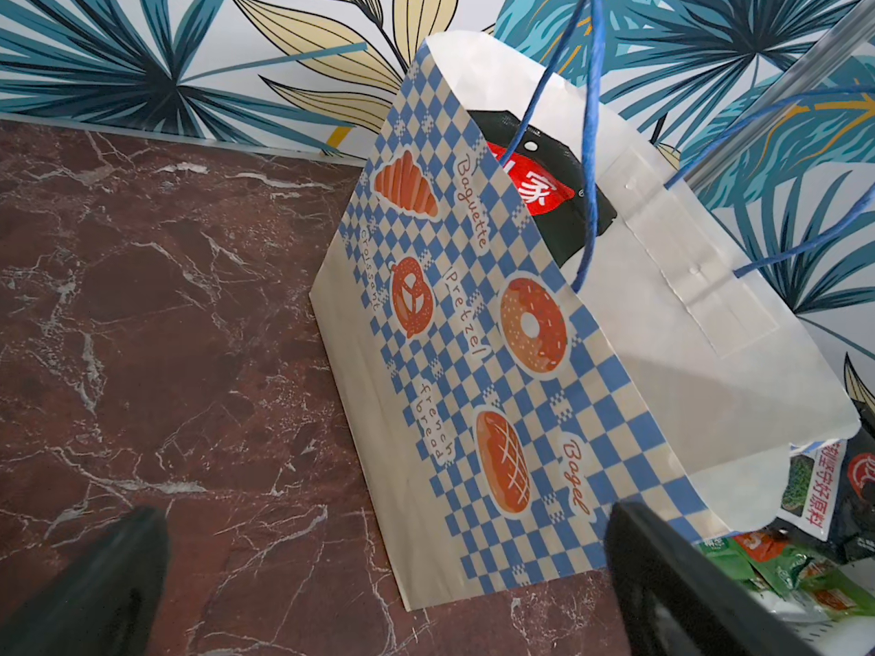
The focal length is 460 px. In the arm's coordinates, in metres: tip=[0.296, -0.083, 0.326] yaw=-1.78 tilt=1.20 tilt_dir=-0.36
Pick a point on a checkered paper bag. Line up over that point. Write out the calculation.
Checkered paper bag: at (536, 401)
Where the gripper would land: (217, 632)
Offset right in the picture ≈ 0.112 m
Offset up in the picture ≈ 0.077 m
Picture right, in the arm's axes = (cos(yaw), sin(yaw)) = (cos(-1.78), sin(-1.78)) = (-0.208, -0.978)
Picture up, in the arm's axes = (-sin(yaw), cos(yaw)) = (0.978, -0.208)
Move = offset right × picture right + offset up × picture up = 0.112 × (-0.208, -0.978) + 0.077 × (0.978, -0.208) = (0.052, -0.126) m
New position = tip + move = (0.296, -0.083) + (0.052, -0.126) = (0.348, -0.209) m
Distance to move = √(0.052² + (-0.126)²) = 0.136 m
Lined up already (within 0.02 m)? 0.136 ≥ 0.02, so no
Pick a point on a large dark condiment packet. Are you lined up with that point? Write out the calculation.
Large dark condiment packet: at (545, 169)
Where the gripper would land: (217, 632)
Offset right in the picture ≈ 0.151 m
Offset up in the picture ≈ 0.246 m
Picture right, in the arm's axes = (cos(yaw), sin(yaw)) = (cos(-1.78), sin(-1.78)) = (-0.208, -0.978)
Picture up, in the arm's axes = (-sin(yaw), cos(yaw)) = (0.978, -0.208)
Move = offset right × picture right + offset up × picture up = 0.151 × (-0.208, -0.978) + 0.246 × (0.978, -0.208) = (0.209, -0.199) m
New position = tip + move = (0.296, -0.083) + (0.209, -0.199) = (0.505, -0.282) m
Distance to move = √(0.209² + (-0.199)²) = 0.289 m
Lined up (within 0.02 m)? 0.289 ≥ 0.02, so no
